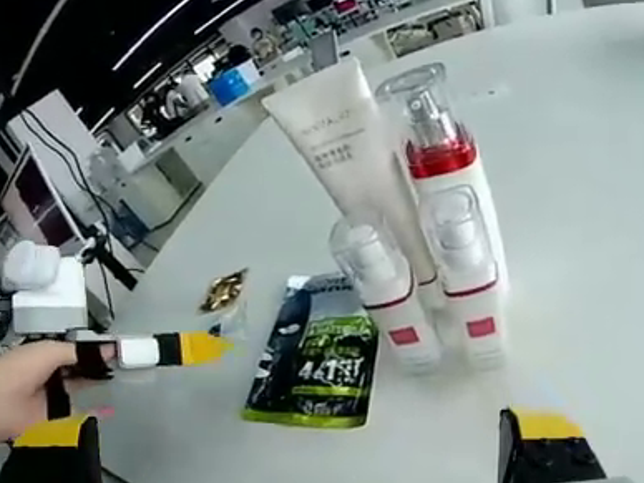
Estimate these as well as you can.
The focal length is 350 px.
- the white tube seen at x=334, y=158 distance to camera: 19.5 cm
- the red-collared pump bottle seen at x=447, y=223 distance from lens: 14.1 cm
- straight-line distance the white tube seen at x=334, y=158 to the upright small bottle seen at x=377, y=289: 7.8 cm
- the point at x=417, y=334 ↔ the red-collared pump bottle seen at x=447, y=223 distance: 7.6 cm
- nearer item, the point at x=115, y=367 vs the upright small bottle seen at x=377, y=289: the upright small bottle seen at x=377, y=289
